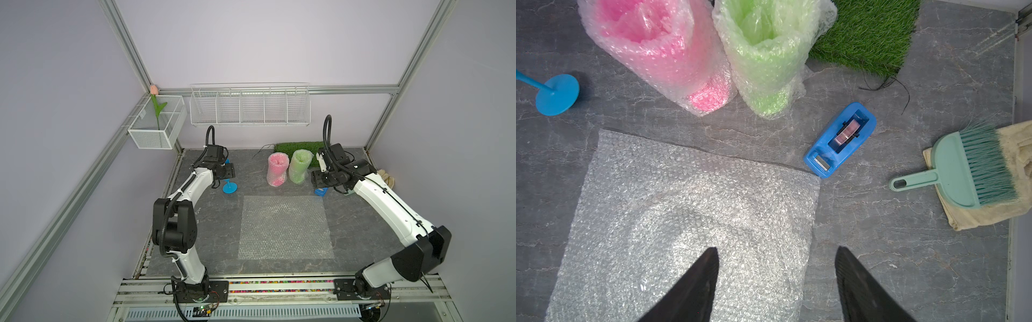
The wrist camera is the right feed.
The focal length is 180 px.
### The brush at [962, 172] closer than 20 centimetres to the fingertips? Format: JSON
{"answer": false}

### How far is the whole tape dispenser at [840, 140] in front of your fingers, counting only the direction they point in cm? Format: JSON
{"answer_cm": 19.2}

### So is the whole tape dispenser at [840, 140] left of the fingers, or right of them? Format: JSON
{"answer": "right"}

